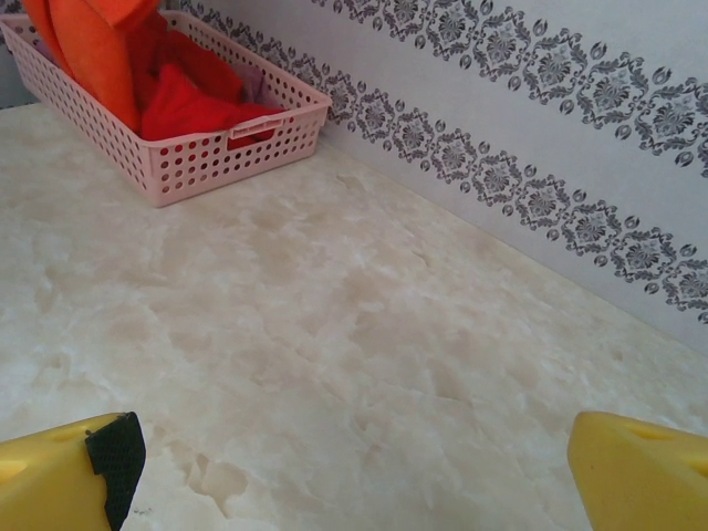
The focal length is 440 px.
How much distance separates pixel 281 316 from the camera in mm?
390

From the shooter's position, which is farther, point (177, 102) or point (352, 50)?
point (352, 50)

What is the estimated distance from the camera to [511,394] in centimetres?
38.5

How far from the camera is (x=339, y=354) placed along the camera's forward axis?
1.229 ft

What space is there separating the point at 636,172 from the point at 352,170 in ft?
1.09

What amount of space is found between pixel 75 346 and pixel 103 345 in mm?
19

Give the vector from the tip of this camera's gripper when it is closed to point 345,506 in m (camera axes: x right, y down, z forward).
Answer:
(-0.006, 0.121, 0.194)

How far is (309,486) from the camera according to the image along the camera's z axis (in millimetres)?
291

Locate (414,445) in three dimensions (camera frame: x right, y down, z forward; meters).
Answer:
(0.046, 0.133, 0.329)

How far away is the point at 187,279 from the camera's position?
396 millimetres

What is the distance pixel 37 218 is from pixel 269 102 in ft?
1.05

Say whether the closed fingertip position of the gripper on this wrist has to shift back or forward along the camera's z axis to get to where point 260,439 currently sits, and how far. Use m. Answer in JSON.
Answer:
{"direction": "forward", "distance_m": 0.213}

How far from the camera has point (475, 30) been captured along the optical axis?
460mm

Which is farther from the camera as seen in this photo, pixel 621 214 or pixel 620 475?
pixel 621 214

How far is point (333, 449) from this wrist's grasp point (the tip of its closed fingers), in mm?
240

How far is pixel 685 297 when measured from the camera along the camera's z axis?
46.4 centimetres

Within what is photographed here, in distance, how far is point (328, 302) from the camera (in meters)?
0.41

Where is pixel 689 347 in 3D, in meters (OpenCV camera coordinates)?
(0.378, 0.087, 0.484)

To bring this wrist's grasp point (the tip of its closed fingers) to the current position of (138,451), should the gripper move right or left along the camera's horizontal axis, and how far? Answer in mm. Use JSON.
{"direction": "left", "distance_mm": 47}

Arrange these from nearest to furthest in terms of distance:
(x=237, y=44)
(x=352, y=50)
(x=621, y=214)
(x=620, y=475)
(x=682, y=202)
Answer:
(x=620, y=475) → (x=682, y=202) → (x=621, y=214) → (x=352, y=50) → (x=237, y=44)

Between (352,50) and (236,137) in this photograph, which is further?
(352,50)

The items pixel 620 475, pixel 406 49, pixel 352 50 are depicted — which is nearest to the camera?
pixel 620 475

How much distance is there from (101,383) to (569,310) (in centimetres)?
46.0

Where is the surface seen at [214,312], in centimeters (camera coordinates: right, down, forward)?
(-12.1, 3.7, 37.6)

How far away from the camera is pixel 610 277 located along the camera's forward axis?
1.637 ft

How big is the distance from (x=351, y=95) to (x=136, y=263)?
0.35 metres

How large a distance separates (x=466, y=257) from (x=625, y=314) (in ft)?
0.64
